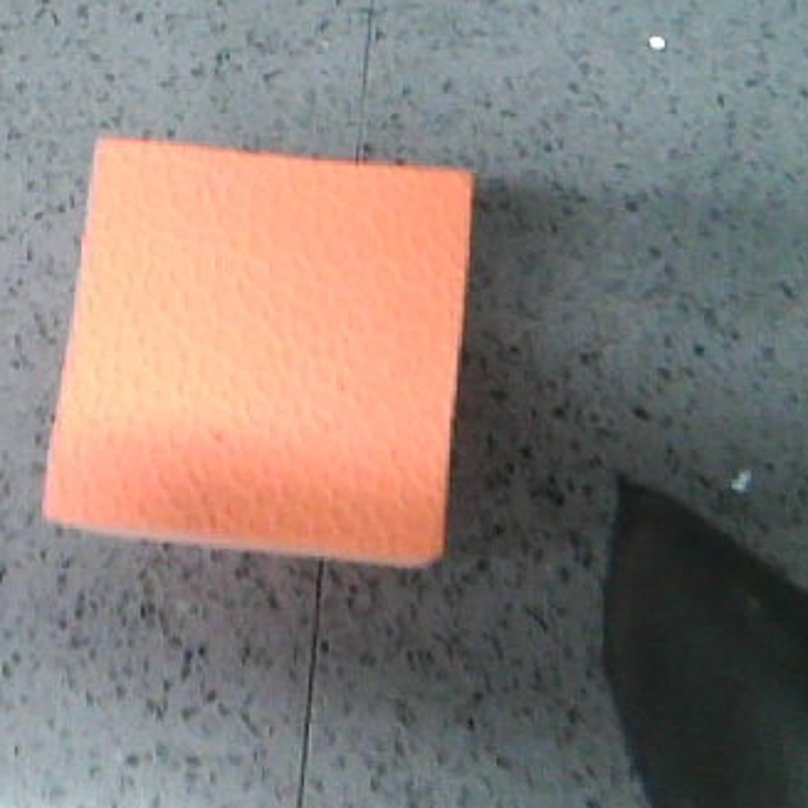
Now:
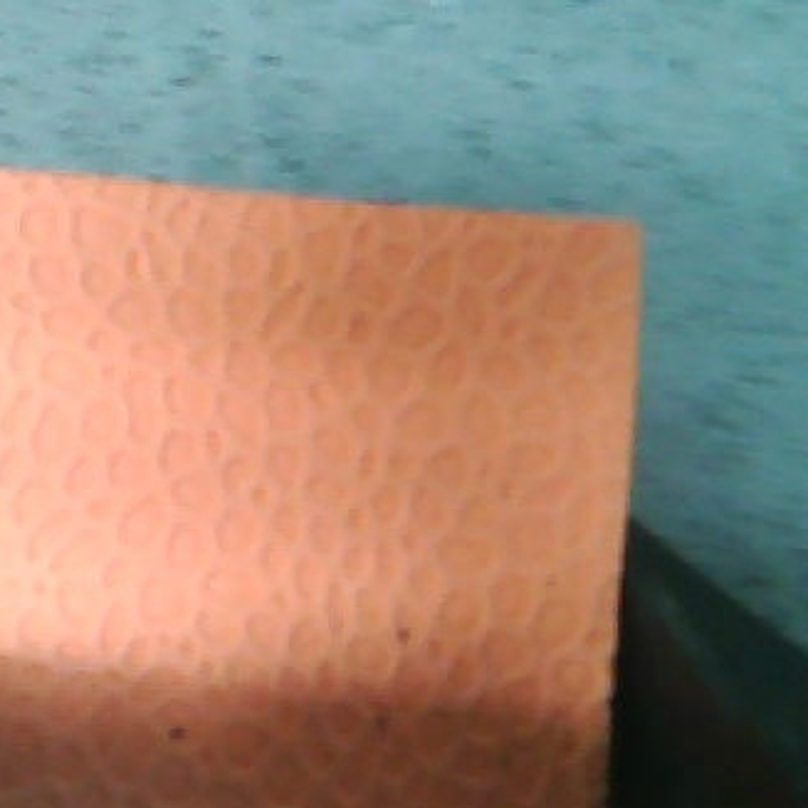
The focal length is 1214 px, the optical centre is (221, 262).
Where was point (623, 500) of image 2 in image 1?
moved
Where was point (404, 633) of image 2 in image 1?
moved
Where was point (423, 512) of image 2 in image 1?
moved
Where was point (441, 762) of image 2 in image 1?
on the gripper
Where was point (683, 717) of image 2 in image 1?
on the gripper
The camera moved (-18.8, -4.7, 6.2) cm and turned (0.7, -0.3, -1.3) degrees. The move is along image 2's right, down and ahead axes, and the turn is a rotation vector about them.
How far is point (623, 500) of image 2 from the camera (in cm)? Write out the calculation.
In image 1: it moved, so can't triangulate
Depth by eye ≈ 9.2 cm
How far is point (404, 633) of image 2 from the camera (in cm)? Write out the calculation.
In image 1: it moved, so can't triangulate
Depth by eye ≈ 9.0 cm
